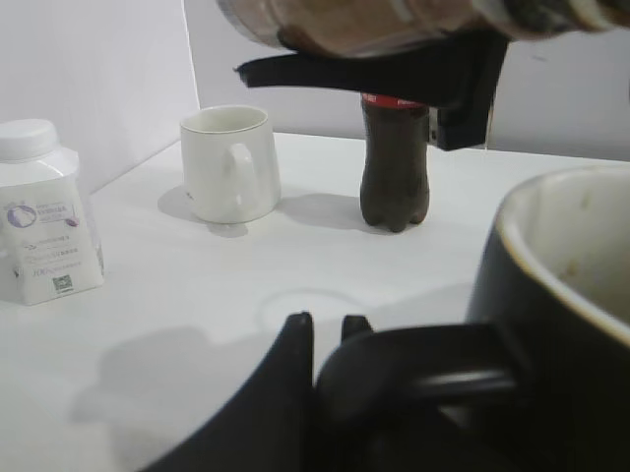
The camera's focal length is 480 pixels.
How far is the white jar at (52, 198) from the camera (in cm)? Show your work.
Actual size ≈ 12.5 cm
Edge pixels: (52, 124), (52, 299)
Apparent size = 299 − 124 = 175 px
Depth = focal length × actual size / apparent size = 480 × 12.5 / 175 = 34.3 cm
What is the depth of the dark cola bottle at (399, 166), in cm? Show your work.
Actual size ≈ 5.2 cm
Edge pixels: (365, 166), (427, 167)
Apparent size = √((427 − 365)² + (167 − 166)²) = 62 px
Depth = focal length × actual size / apparent size = 480 × 5.2 / 62 = 40.3 cm
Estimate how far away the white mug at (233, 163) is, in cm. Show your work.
Actual size ≈ 8.5 cm
Edge pixels: (183, 169), (277, 159)
Apparent size = √((277 − 183)² + (169 − 159)²) = 95 px
Depth = focal length × actual size / apparent size = 480 × 8.5 / 95 = 42.9 cm
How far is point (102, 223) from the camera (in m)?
0.45
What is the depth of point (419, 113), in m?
0.38
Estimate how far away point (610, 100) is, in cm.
54.4
